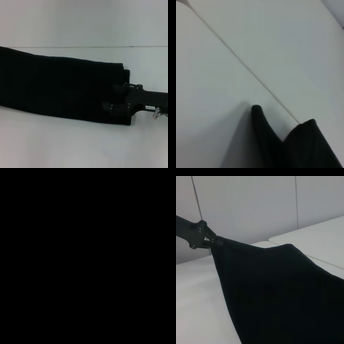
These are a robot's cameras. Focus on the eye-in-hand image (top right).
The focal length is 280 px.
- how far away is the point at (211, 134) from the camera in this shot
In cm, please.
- It's about 26.4 cm away.
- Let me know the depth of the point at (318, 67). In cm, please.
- The depth is 57.7 cm.
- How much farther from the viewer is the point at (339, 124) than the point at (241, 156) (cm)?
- The gap is 23.5 cm.
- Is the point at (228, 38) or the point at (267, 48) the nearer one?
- It's the point at (228, 38).
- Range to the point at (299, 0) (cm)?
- It's 70.7 cm away.
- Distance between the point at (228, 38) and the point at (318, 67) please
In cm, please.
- Approximately 26.0 cm.
